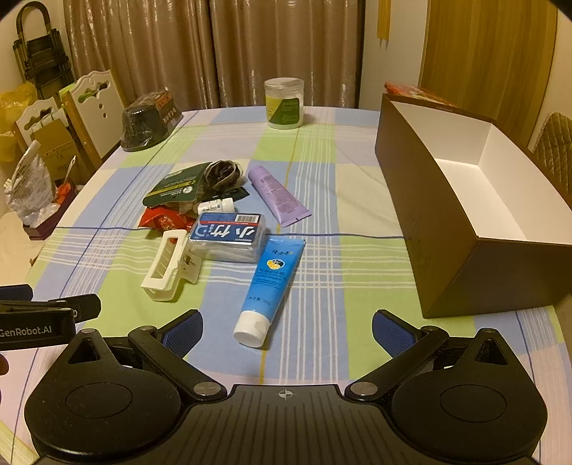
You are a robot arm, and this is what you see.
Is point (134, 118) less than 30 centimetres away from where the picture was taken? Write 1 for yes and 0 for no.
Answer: 0
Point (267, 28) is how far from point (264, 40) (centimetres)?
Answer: 8.0
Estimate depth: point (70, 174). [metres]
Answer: 0.889
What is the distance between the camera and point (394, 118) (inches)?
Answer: 12.9
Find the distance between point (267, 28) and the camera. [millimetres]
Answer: 1083
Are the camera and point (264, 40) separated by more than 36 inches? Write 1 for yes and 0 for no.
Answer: 1
